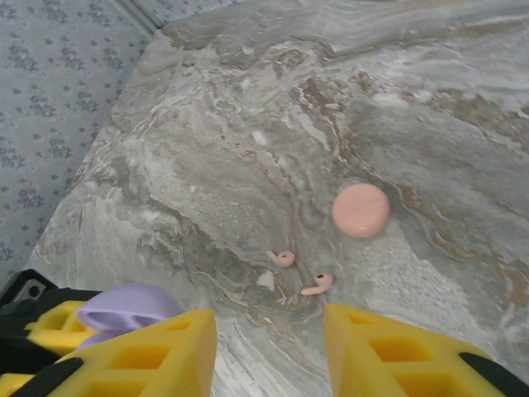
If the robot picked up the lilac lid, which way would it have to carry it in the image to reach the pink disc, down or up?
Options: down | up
up

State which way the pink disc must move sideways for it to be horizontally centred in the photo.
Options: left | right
left

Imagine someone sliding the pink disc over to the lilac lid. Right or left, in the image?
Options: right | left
left

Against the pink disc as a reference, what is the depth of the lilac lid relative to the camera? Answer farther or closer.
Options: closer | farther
closer

